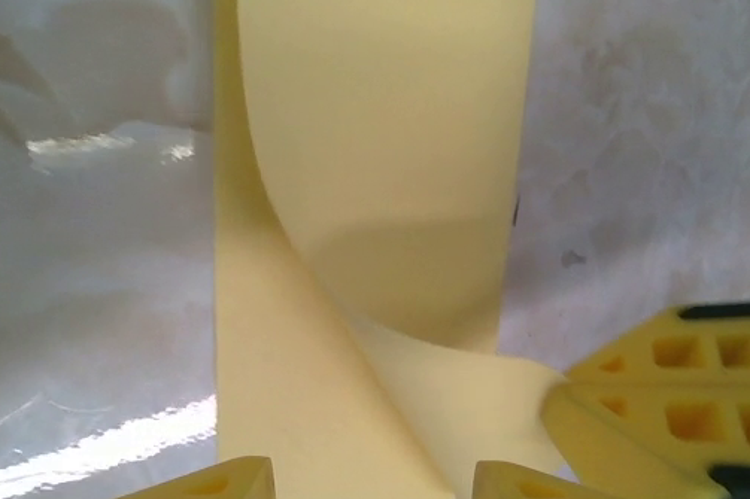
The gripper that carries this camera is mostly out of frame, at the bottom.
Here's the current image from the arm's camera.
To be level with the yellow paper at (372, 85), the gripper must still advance 0.08 meters.
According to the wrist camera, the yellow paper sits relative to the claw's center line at 0.05 meters up.
